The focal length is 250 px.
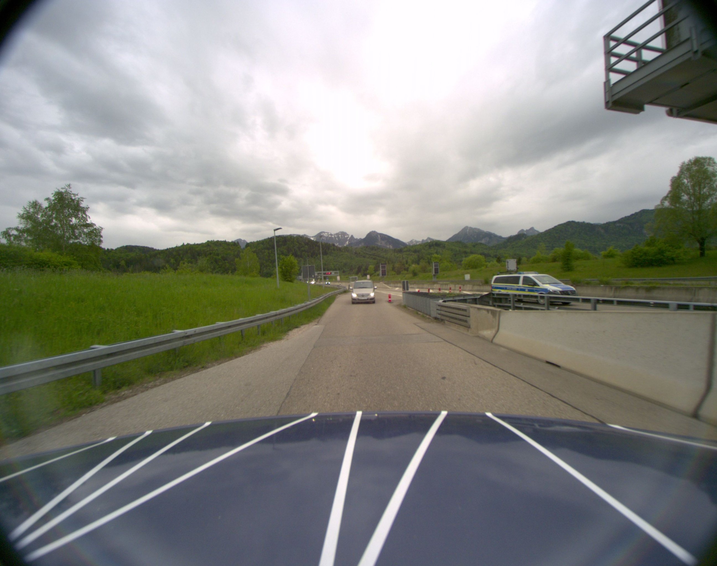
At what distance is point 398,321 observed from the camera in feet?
36.8

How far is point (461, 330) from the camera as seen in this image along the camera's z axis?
8141 mm

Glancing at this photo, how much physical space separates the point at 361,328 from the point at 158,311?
6.91m

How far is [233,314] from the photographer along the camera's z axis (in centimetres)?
1052

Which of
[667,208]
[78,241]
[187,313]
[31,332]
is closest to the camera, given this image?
[31,332]

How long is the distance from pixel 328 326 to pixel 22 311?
8.11 meters

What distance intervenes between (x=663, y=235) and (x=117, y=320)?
58.9 metres

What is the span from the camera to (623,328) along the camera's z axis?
3493 mm

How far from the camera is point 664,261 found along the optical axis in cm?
3348

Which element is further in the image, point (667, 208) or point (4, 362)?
point (667, 208)

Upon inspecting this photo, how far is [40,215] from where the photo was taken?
27367 mm

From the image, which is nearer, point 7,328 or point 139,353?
point 139,353

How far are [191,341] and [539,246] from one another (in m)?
79.3

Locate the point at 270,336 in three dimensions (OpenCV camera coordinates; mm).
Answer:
(-2916, 1644, 8172)

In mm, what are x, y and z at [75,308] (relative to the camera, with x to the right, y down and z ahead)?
(-8030, 631, 7113)

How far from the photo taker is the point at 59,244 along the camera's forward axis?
88.2 ft

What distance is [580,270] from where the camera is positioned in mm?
41765

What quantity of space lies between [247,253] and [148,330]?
54.9m

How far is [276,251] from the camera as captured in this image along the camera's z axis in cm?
2406

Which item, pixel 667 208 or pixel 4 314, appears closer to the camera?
pixel 4 314

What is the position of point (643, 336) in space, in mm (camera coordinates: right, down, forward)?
(3665, 649, 3253)

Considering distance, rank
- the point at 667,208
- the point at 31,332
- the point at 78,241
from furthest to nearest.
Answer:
the point at 667,208 → the point at 78,241 → the point at 31,332

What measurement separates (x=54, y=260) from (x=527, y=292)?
95.2 feet
